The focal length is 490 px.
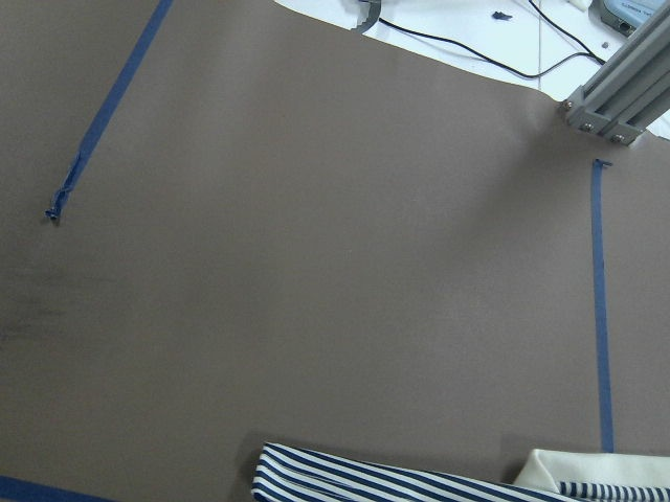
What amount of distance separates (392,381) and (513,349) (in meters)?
0.095

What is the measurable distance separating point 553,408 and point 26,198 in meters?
0.374

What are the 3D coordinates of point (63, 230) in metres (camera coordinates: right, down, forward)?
(-0.171, -0.015, 0.306)

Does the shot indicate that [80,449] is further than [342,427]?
No

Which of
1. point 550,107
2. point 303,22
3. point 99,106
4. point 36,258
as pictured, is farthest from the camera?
point 550,107

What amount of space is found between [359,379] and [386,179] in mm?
156

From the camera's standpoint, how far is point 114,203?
1.053ft

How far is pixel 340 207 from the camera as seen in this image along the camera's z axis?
1.177 ft

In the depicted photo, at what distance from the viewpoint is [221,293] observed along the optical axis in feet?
1.027

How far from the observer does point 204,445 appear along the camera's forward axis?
0.906 ft

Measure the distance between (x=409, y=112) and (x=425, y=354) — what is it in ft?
0.672

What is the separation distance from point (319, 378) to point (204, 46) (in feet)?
0.900

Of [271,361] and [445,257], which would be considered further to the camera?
[445,257]

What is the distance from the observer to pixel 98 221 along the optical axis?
31.4 centimetres

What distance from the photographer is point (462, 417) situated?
31.6 centimetres

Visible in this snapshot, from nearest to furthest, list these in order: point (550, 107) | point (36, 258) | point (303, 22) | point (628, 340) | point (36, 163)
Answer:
point (36, 258), point (36, 163), point (628, 340), point (303, 22), point (550, 107)

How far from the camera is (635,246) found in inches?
16.16

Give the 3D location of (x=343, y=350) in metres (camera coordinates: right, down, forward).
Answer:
(0.005, 0.063, 0.316)

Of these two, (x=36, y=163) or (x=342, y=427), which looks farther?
(x=36, y=163)

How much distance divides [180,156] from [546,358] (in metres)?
0.298

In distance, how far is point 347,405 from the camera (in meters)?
0.302

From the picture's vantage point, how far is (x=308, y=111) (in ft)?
1.270

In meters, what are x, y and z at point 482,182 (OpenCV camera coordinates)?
(0.120, -0.058, 0.398)
